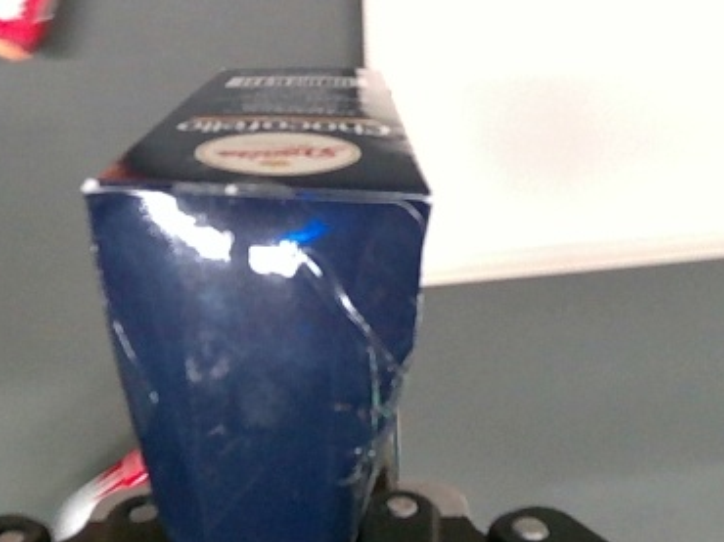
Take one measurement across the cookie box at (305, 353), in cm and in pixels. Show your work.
True size ≈ 3.6 cm
Edges: (125, 387), (413, 333)
Size in the image = sqrt((413 - 125)^2 + (387 - 333)^2) = 293 px
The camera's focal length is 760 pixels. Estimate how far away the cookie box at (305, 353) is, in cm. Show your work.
Depth = focal length * true size / size in the image = 760 * 3.6 / 293 = 9.3 cm
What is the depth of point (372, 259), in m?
0.084
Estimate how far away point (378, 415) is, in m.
0.091
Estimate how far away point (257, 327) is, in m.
0.086
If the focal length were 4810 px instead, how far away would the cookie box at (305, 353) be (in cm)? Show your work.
Depth = focal length * true size / size in the image = 4810 * 3.6 / 293 = 59.1 cm
